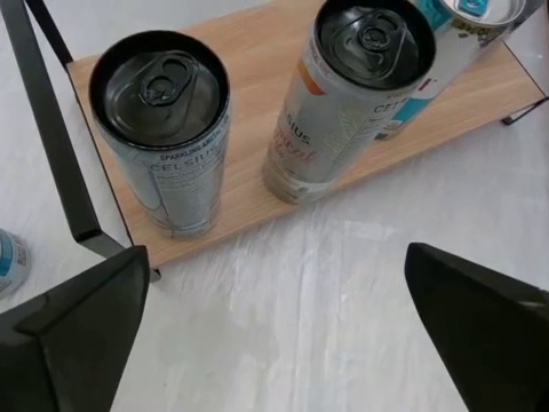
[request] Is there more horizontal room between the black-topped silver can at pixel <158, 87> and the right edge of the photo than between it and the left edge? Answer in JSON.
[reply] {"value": "yes"}
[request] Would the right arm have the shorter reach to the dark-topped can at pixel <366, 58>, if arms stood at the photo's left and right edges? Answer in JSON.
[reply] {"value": "yes"}
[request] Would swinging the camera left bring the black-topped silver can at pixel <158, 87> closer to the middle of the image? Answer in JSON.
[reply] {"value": "yes"}
